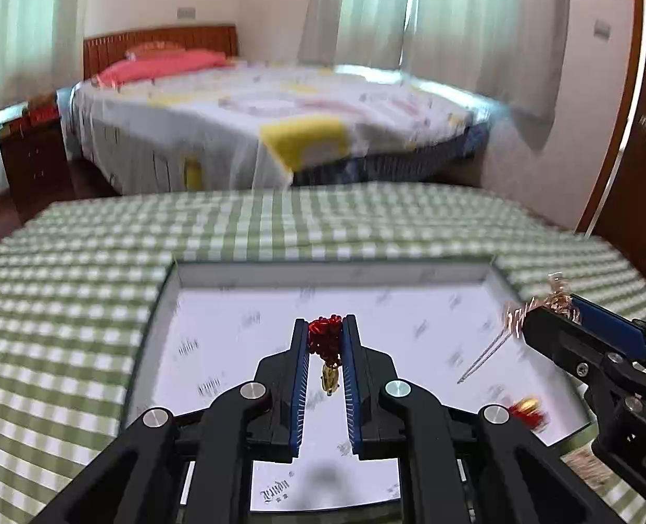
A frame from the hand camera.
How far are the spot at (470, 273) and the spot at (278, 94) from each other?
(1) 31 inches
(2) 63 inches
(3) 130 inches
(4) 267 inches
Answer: 1
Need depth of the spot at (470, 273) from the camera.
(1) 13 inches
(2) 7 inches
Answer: 1
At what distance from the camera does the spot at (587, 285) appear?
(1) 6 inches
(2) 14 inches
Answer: 2
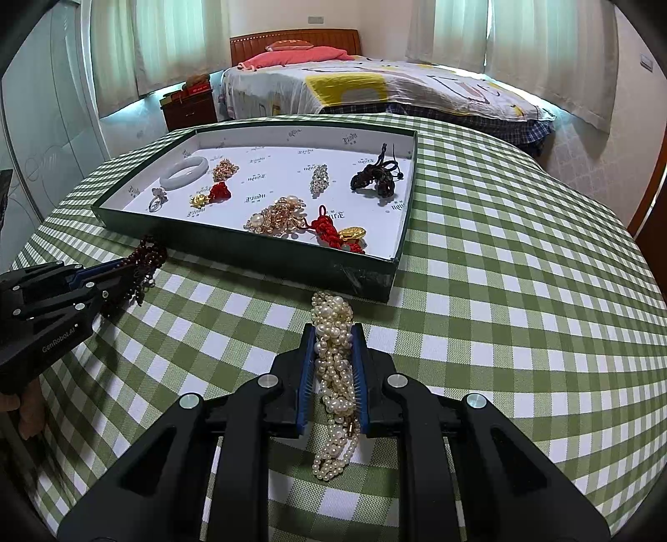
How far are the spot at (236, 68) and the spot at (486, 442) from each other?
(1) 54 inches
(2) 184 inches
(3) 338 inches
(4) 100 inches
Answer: 4
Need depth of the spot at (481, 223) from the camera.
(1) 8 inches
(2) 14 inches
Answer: 1
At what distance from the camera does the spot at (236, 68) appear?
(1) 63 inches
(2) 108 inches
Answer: 1
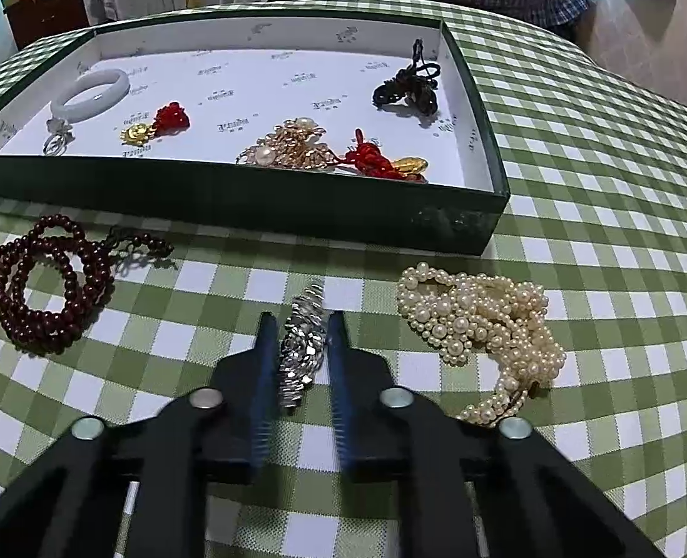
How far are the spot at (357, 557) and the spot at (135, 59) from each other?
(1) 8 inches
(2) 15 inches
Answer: 2
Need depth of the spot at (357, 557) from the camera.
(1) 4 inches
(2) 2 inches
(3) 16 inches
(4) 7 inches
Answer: 1
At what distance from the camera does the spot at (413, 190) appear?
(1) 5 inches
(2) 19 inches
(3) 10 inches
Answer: 1
